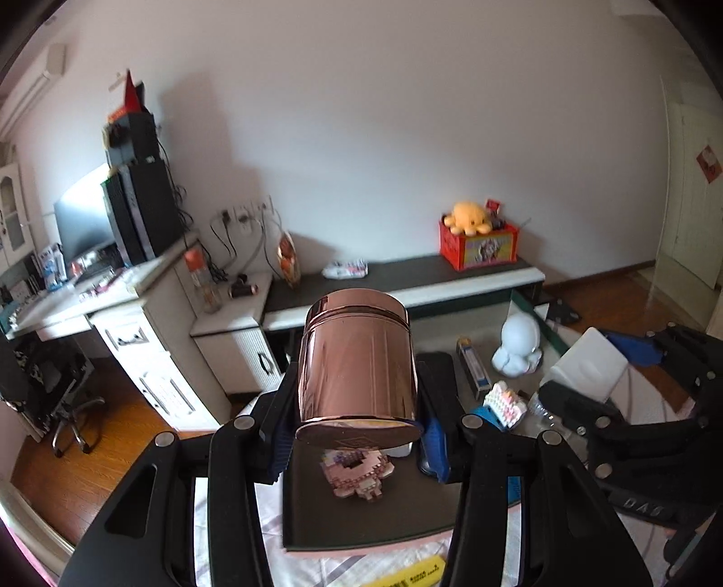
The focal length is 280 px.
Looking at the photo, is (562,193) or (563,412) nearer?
(563,412)

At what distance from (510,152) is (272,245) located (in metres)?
1.246

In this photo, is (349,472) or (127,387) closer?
(349,472)

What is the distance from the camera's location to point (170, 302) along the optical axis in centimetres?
82.9

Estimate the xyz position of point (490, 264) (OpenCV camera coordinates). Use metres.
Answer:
(0.604, -0.148, 1.138)

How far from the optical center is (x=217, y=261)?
117.4 cm

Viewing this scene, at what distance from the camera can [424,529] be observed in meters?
0.152

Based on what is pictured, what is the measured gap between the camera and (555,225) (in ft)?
4.285

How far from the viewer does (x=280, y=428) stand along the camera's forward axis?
0.075 metres

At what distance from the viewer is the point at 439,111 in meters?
0.979

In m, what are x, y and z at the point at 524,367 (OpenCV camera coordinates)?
(0.182, 0.075, 0.252)

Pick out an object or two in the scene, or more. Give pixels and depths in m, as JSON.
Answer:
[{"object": "copper tin", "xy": [356, 361], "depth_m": 0.089}]

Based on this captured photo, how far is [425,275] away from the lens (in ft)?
3.732

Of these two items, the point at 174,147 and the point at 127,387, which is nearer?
the point at 174,147

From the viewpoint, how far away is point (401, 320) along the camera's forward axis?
0.349ft

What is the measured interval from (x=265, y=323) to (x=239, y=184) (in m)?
0.601

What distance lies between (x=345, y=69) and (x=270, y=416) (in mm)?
1243

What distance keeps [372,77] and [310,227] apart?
2.371 feet
